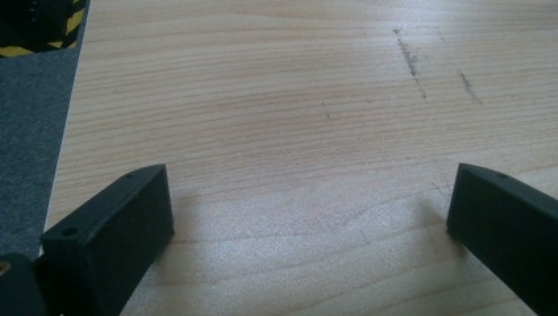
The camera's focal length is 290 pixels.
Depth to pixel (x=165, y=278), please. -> 0.089 meters.
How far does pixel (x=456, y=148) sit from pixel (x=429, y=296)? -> 0.056 meters.
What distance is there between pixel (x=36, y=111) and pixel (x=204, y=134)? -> 1.036 meters.
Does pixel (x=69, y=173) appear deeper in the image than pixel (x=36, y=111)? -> No.
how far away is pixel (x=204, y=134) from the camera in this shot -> 0.113 meters.
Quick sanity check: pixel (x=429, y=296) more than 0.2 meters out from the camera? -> No.
